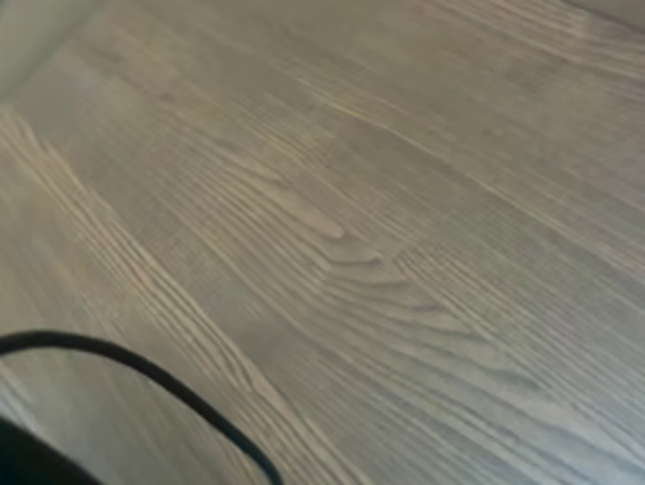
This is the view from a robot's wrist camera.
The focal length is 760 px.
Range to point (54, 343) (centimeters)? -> The camera is 64.3 centimeters from point (54, 343).
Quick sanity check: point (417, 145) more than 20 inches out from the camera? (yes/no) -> yes
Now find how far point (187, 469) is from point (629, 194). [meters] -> 0.362 meters
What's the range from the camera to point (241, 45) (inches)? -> It's roughly 29.6 inches from the lens.
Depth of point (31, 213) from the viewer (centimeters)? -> It's 73.6 centimeters away.
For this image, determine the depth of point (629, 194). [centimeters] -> Close to 54.2 centimeters.
